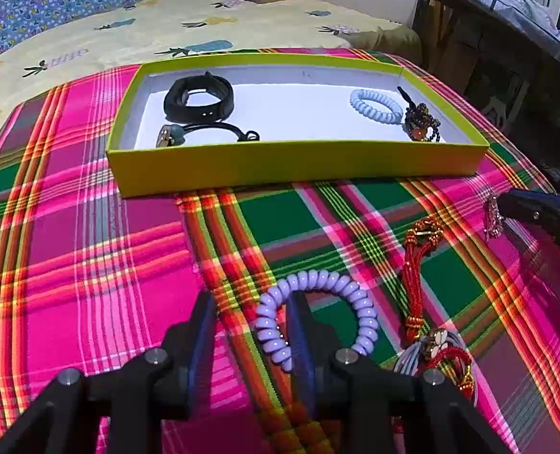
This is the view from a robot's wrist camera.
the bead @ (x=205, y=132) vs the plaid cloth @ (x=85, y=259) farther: The bead
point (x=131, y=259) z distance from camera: 13 centimetres
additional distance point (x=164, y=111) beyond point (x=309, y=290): 7 centimetres
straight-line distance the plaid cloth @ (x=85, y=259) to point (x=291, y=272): 11 centimetres
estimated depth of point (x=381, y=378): 7 centimetres
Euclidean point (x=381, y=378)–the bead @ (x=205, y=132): 19 centimetres
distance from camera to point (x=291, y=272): 14 centimetres
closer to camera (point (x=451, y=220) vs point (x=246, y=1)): Point (x=451, y=220)
